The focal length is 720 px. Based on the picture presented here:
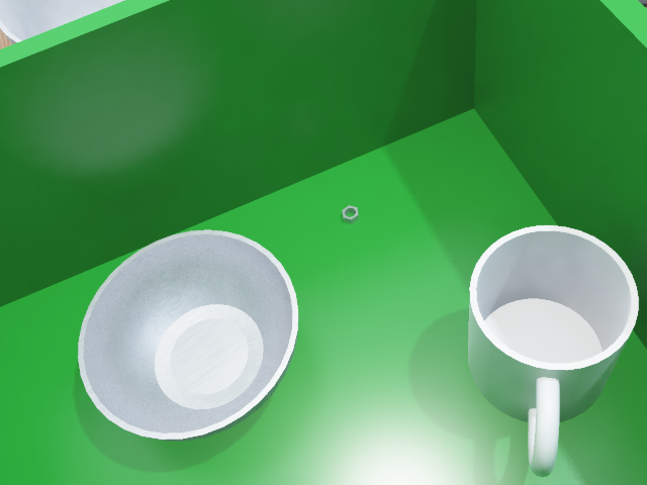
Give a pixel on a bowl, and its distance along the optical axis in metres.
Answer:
(189,335), 0.430 metres

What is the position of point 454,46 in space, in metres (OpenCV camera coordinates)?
(0.079, -0.118, 0.436)

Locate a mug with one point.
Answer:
(548, 320)

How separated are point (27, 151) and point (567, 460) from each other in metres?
0.320

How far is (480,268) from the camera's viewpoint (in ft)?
1.119

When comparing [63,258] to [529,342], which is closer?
[529,342]

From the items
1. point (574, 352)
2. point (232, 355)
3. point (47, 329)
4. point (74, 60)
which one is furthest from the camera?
point (47, 329)

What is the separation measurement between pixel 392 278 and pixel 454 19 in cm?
15.5

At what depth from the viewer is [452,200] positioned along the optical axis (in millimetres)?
455

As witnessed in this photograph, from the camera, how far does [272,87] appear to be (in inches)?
15.99

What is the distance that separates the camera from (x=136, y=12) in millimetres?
338

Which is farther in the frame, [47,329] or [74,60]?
[47,329]

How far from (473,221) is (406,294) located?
64 mm

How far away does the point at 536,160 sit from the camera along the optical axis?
16.70 inches

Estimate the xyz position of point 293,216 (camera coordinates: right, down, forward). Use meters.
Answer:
(-0.019, -0.017, 0.468)

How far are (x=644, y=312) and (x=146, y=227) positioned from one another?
11.64 inches

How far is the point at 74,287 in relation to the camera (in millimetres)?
466

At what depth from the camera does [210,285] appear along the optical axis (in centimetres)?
43.6

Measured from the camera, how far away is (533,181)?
44.2 cm
